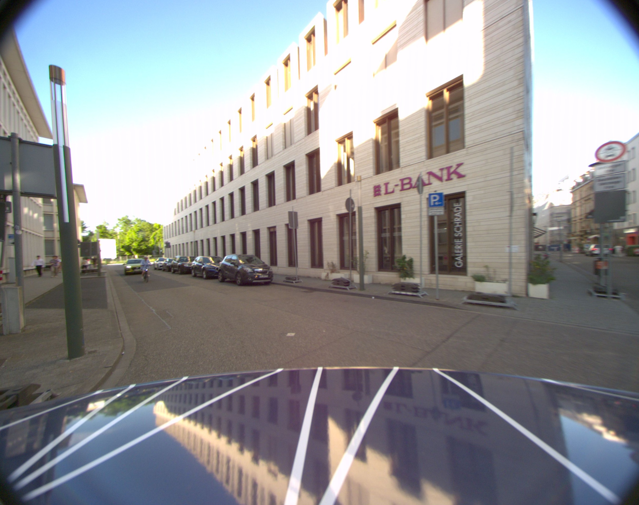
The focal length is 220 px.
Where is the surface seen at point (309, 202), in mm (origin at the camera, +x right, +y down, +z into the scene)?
(-678, -3193, 13688)

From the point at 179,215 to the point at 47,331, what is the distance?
1461 inches

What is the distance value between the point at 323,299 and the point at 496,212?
6.44 meters

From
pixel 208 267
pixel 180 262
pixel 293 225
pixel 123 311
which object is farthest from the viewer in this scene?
pixel 180 262

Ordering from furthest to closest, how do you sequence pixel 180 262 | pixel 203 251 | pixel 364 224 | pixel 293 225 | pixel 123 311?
pixel 203 251 > pixel 180 262 > pixel 293 225 > pixel 364 224 > pixel 123 311

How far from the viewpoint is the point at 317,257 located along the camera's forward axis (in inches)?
536

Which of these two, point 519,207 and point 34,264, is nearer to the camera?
point 519,207

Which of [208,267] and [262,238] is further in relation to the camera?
[262,238]

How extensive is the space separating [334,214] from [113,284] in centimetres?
1574

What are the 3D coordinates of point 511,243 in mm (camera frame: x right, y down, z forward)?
(5900, -339, 6925)

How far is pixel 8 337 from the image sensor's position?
4570 millimetres

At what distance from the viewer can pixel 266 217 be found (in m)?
17.4

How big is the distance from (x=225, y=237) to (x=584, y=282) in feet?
84.7

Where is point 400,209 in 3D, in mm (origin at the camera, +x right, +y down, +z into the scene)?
(3447, -1975, 9717)

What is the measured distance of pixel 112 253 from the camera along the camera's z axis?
5726 cm

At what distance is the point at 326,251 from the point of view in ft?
42.0

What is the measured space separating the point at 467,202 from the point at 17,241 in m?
12.2

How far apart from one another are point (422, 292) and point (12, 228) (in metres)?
11.4

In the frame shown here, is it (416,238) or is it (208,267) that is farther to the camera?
(208,267)

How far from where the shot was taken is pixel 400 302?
7.24 m

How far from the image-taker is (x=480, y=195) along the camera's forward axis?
745 centimetres

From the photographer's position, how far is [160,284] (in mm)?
14072

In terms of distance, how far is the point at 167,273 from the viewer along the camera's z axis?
74.1ft
